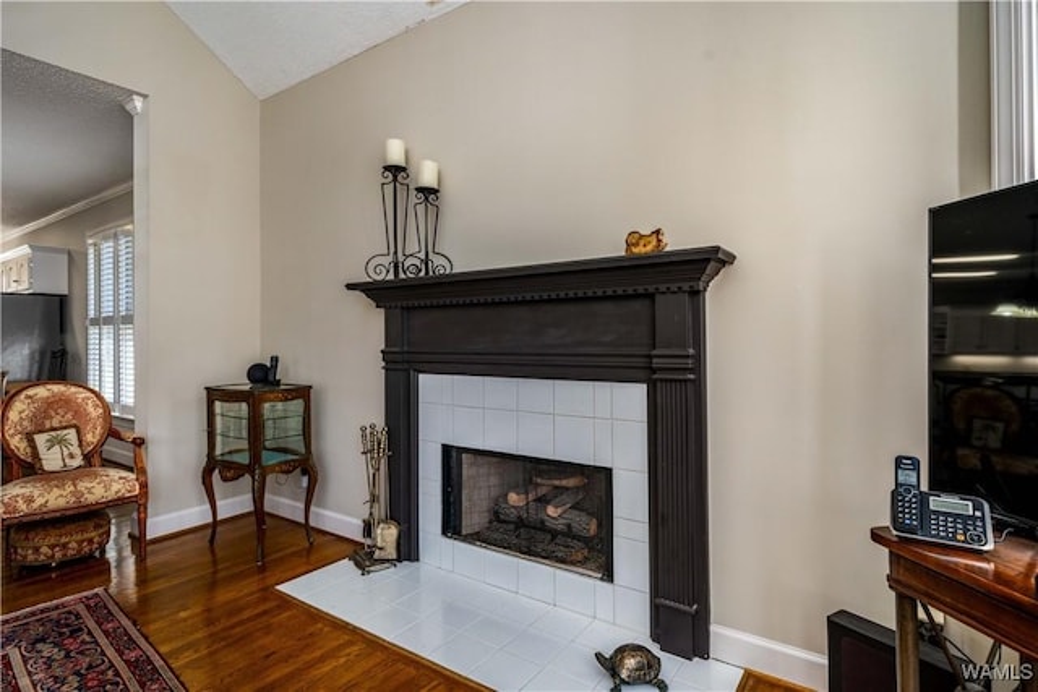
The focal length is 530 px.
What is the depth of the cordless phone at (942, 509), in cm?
116.2
